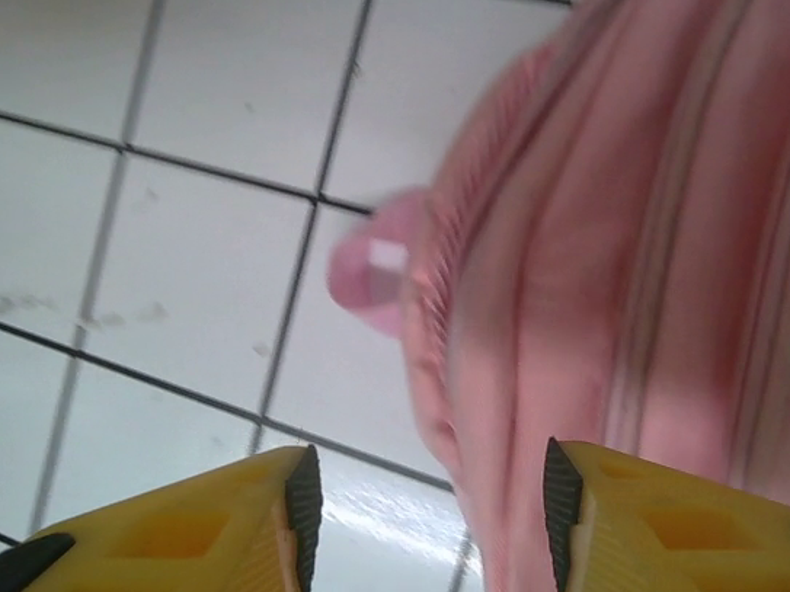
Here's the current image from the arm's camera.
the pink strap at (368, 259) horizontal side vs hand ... left
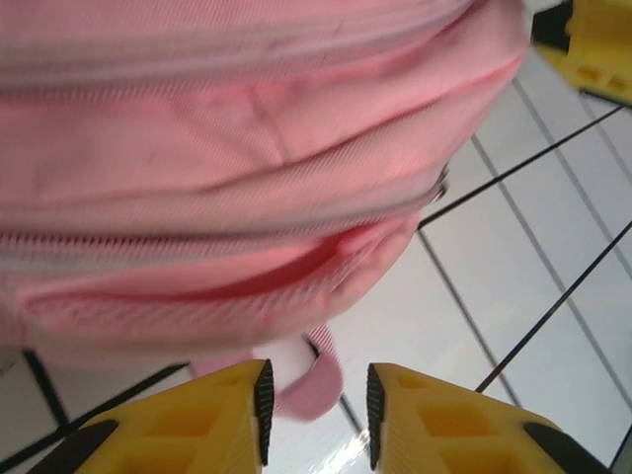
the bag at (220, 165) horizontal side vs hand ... left
